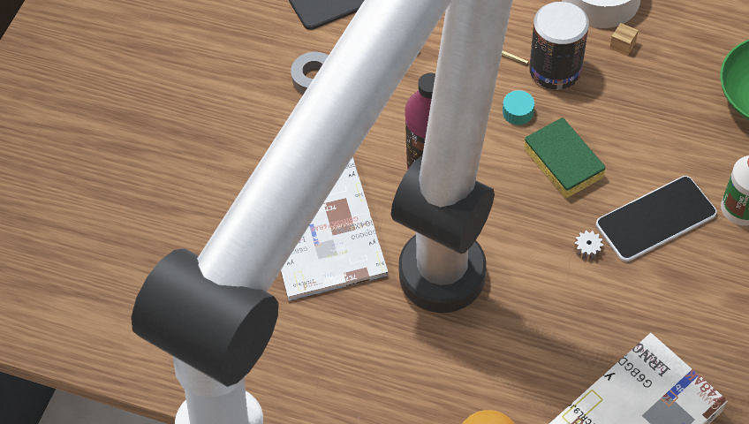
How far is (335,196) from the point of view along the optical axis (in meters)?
1.707

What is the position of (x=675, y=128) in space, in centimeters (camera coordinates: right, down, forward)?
(41.4, -11.5, 175.6)

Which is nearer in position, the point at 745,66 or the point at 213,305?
the point at 213,305

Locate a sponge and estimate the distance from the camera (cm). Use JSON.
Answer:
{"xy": [564, 157], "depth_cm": 170.7}

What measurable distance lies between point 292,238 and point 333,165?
0.234ft

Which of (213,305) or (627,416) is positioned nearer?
(213,305)

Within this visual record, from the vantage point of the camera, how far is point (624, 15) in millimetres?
1841

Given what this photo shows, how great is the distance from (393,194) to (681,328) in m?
0.415

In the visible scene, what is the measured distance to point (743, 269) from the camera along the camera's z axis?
1637mm

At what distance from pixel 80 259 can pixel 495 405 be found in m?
0.578

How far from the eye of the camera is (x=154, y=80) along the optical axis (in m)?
1.838

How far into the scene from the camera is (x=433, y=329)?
5.285 feet

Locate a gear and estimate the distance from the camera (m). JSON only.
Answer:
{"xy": [588, 245], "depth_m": 1.648}

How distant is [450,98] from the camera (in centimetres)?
134.7

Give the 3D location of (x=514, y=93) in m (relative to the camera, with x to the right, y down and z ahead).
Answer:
(0.194, -0.165, 1.771)

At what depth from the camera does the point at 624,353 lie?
5.190 feet

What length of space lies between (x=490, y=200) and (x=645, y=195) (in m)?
0.293

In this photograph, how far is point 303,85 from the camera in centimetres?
179.8

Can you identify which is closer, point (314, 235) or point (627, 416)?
point (627, 416)
